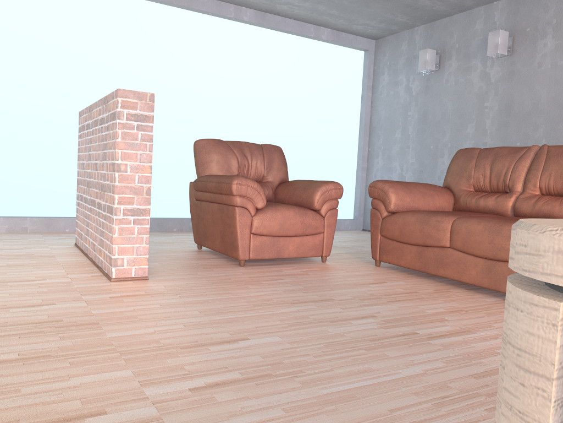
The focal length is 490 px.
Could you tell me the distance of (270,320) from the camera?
2133 mm

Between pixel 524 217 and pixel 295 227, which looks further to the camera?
pixel 295 227

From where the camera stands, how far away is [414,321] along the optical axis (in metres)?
2.25

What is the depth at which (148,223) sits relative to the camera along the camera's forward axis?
278 centimetres

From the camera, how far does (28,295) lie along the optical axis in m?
2.32

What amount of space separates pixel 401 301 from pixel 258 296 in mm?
769

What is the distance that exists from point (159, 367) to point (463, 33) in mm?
4855

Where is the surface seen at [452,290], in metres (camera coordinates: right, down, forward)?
(1.04, 0.48, 2.98)

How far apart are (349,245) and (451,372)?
3.20 m

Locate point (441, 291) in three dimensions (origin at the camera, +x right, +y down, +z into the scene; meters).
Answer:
(0.97, 0.48, 2.95)

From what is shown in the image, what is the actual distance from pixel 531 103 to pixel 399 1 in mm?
1643

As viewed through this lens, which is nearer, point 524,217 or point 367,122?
point 524,217

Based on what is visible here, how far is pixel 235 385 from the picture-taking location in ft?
4.76

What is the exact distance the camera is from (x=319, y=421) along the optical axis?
1264 millimetres

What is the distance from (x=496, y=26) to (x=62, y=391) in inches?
195

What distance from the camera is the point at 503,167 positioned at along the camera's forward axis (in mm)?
3558

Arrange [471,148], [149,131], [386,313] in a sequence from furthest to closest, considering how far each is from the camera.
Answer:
[471,148] > [149,131] > [386,313]

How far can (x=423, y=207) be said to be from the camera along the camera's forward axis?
367 centimetres

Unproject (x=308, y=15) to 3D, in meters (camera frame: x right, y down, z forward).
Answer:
(0.30, -2.21, 5.49)

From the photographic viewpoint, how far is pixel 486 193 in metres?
3.66

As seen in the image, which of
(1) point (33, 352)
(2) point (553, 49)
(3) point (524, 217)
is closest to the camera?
(1) point (33, 352)

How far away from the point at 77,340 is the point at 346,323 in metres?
1.10
